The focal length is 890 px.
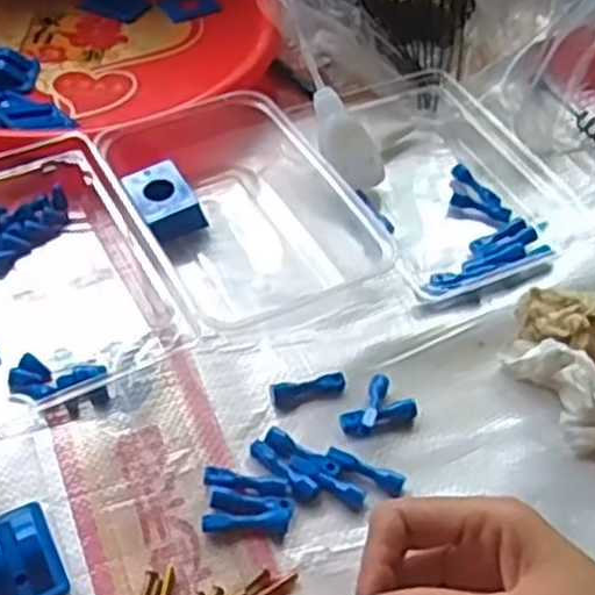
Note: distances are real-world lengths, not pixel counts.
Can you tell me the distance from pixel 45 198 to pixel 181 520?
20.9 centimetres

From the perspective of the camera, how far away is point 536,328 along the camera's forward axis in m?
0.464

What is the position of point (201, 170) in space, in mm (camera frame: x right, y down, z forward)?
(-59, -79, 547)

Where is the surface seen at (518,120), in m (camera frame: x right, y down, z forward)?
(0.142, -0.114, 0.570)

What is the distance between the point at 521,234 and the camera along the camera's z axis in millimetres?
509

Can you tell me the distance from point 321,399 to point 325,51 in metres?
0.281

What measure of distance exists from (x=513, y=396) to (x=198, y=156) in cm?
23.6

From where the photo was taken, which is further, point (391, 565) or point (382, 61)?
point (382, 61)

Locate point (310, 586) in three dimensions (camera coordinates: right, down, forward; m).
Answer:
(0.005, 0.119, 0.374)

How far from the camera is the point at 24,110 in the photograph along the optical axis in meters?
0.552

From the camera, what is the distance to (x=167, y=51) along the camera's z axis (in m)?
0.628

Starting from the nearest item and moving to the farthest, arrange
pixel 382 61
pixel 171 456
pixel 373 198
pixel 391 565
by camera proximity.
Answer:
pixel 391 565
pixel 171 456
pixel 373 198
pixel 382 61

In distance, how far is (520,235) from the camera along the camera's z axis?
509 mm

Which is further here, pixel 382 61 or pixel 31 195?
pixel 382 61

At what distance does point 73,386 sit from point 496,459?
20.3 cm

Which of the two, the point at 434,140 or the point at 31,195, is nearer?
the point at 31,195

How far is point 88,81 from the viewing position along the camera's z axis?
23.47 inches

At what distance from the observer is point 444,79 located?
576 mm

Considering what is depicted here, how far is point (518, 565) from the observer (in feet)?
1.047

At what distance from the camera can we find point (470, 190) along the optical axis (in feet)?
1.789

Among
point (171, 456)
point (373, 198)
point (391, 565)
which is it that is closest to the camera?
point (391, 565)

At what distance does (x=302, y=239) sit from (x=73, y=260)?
0.424 ft

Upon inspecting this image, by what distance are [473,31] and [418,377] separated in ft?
1.064
